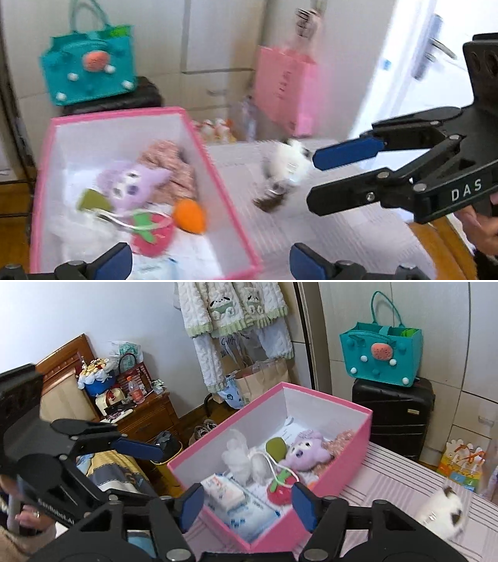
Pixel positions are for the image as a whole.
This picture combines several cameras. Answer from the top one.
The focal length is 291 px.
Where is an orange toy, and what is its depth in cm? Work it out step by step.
Location: (191, 215)
Edges: (189, 198), (189, 232)
Apparent size = 232 - 198 = 34 px
Real size ≈ 4.6 cm
Depth = focal length · real size / apparent size = 291 · 4.6 / 34 = 39.4 cm
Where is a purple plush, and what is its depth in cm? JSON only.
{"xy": [130, 184], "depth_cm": 39.7}
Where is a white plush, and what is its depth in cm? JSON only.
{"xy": [286, 167], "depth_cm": 45.6}
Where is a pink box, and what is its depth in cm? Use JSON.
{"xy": [228, 250], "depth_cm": 32.5}
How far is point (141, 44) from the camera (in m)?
1.02
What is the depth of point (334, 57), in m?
0.80
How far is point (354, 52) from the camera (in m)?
0.71
